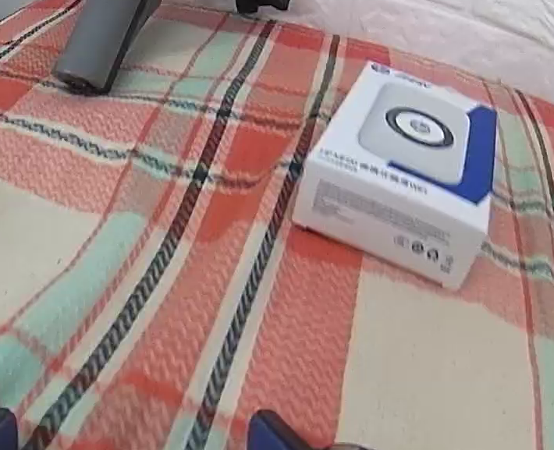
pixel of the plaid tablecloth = (66, 250)
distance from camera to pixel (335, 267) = 22.4cm
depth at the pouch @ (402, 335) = not in view
